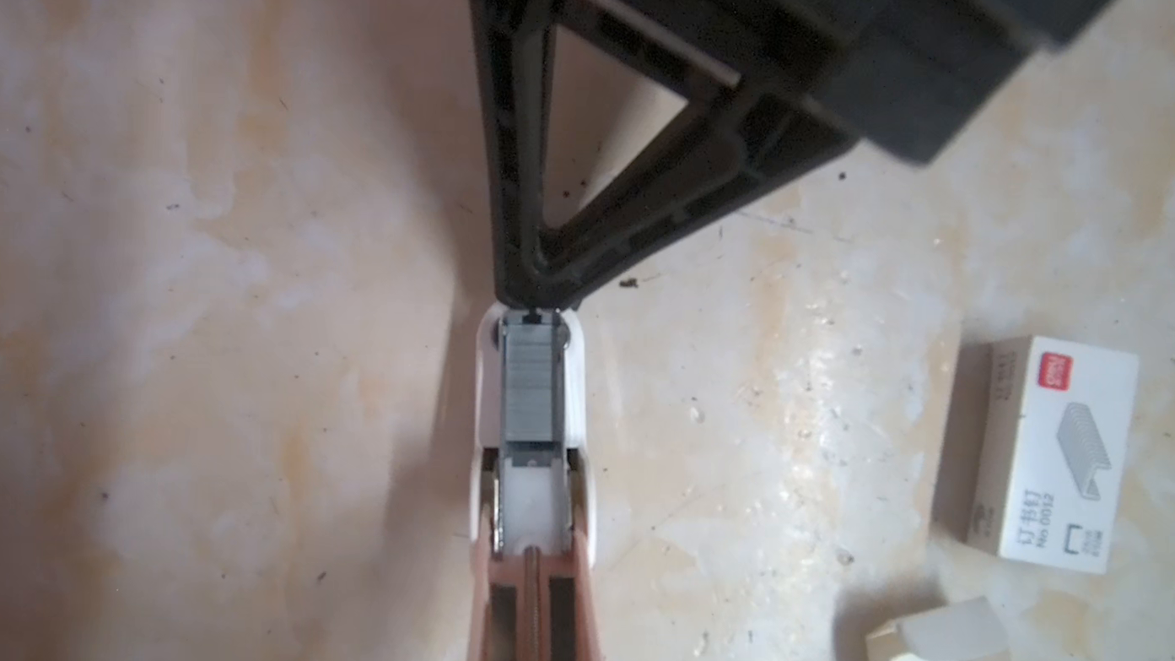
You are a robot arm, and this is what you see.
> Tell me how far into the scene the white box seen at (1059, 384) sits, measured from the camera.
The white box seen at (1059, 384) sits 147 mm from the camera.
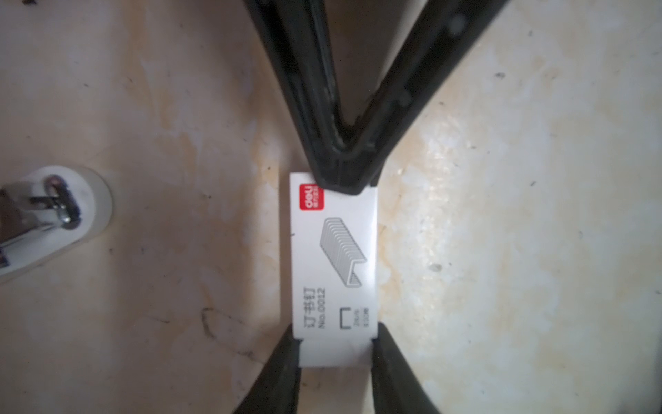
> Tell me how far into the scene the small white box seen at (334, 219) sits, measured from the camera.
The small white box seen at (334, 219) sits 79 mm from the camera.
